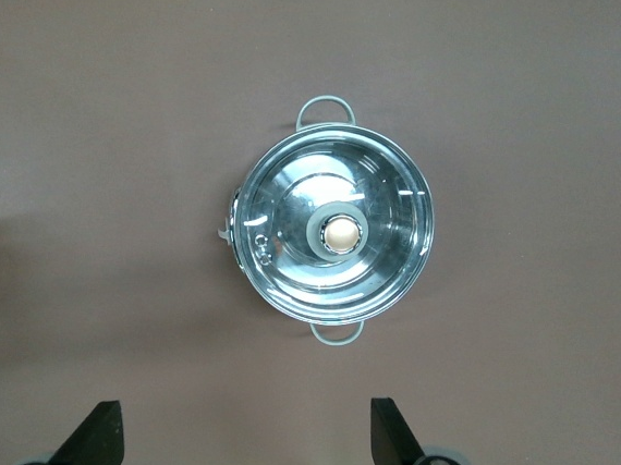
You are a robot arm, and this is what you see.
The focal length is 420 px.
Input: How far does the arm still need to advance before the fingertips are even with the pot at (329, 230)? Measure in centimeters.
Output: about 29.7 centimeters
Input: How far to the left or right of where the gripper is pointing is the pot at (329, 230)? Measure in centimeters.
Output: 7.2 centimeters right
